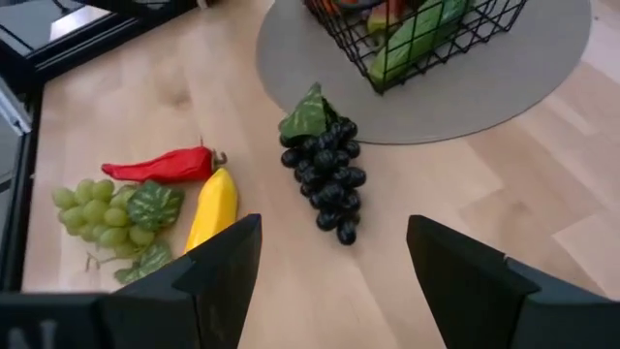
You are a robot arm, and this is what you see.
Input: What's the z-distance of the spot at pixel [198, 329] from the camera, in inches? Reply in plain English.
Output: Depth: 2.3 inches.
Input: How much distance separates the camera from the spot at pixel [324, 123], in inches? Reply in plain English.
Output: Approximately 10.7 inches.
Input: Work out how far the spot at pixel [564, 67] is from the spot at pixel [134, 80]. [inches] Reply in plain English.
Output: Around 20.8 inches, point to point.
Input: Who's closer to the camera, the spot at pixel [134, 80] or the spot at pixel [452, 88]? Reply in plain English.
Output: The spot at pixel [452, 88], by the look of it.
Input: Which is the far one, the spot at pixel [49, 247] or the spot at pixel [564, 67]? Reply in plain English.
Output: The spot at pixel [49, 247] is further.
